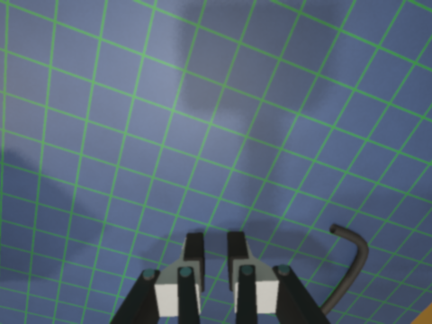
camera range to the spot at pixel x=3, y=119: 0.109 metres
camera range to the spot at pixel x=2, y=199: 0.125 metres
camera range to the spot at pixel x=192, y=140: 0.113 metres
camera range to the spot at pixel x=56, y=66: 0.100 metres
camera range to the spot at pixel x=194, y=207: 0.126 metres
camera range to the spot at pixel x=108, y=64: 0.100 metres
